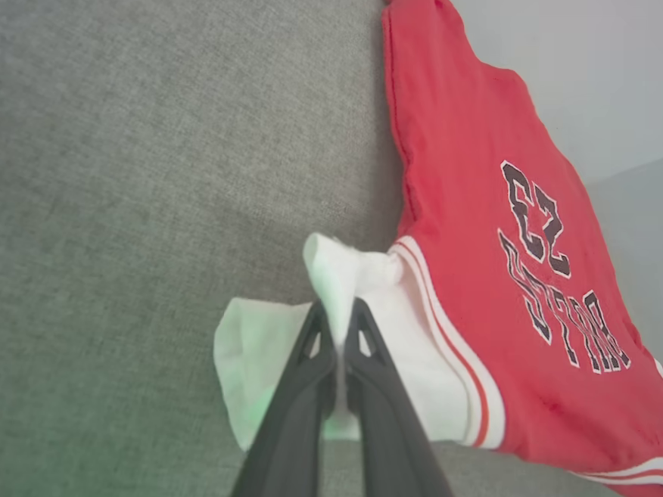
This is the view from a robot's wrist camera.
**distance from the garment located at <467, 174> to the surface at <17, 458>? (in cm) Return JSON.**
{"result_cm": 24.0}

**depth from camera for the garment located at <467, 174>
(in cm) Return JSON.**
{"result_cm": 22.9}

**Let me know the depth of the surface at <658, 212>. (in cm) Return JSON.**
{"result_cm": 74.0}

